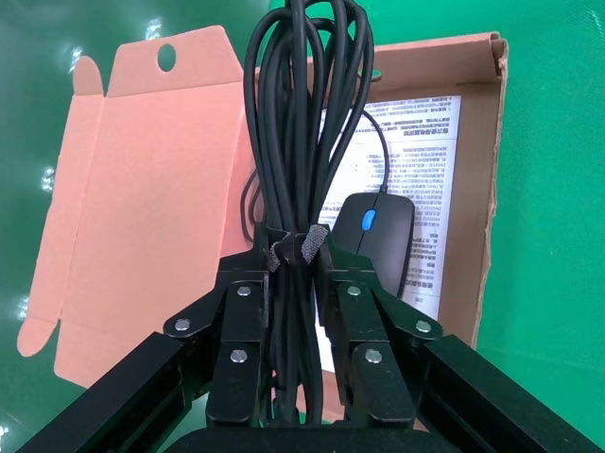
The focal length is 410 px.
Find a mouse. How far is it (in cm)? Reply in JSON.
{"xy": [377, 236], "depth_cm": 28.0}
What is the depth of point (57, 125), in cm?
53.3
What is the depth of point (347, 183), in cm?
31.1
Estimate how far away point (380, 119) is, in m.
0.30
